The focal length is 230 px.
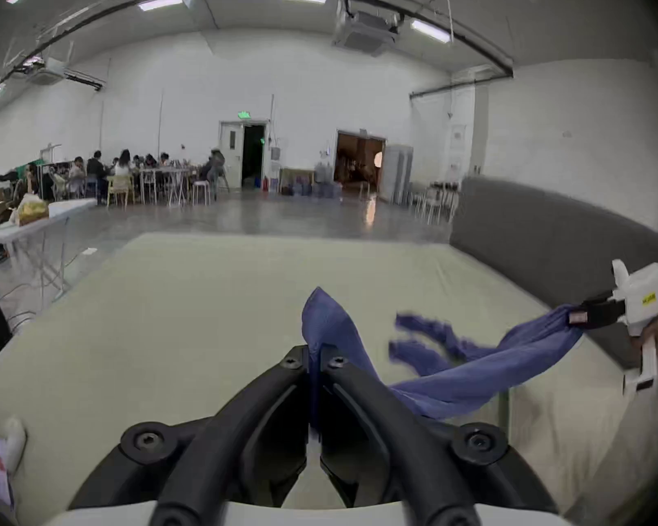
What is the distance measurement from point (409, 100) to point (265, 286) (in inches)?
329.71

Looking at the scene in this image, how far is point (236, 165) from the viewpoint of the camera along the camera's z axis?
19.811 ft

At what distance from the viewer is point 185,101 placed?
478.3cm

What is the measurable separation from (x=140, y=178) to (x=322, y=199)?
4669 millimetres

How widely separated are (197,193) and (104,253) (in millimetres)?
2959

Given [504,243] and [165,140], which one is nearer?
[504,243]

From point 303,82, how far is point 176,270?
7.087m

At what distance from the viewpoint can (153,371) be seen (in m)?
0.367

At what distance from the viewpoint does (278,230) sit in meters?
3.278

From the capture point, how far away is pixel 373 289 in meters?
0.844

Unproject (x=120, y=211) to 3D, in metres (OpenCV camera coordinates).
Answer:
(-4.086, -0.947, 3.239)

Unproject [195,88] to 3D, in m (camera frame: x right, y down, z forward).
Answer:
(-3.824, -5.068, 4.695)

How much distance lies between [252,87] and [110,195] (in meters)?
4.835

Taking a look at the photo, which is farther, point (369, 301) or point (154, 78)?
point (154, 78)

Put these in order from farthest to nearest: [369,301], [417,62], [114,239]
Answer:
[417,62] → [114,239] → [369,301]

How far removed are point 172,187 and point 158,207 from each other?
0.663 metres

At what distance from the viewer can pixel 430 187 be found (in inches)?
231.00

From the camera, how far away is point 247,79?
4998 millimetres

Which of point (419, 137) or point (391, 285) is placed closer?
point (391, 285)

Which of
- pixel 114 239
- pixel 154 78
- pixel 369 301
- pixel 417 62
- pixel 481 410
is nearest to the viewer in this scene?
pixel 481 410

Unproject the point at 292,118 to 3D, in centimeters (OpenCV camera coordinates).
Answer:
(-101.6, -420.8, 584.3)

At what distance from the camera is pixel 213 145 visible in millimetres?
5597

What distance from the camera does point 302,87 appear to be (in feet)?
18.068
